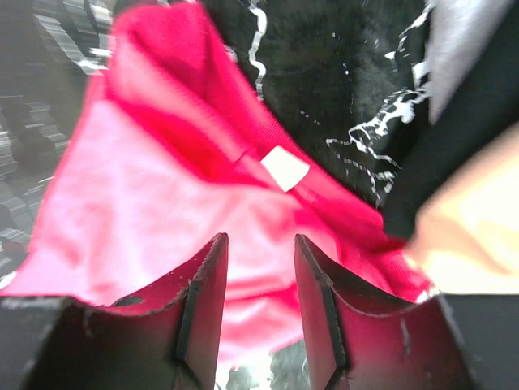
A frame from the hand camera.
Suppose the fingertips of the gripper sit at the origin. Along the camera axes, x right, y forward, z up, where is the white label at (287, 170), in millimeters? (15, 27, 35)
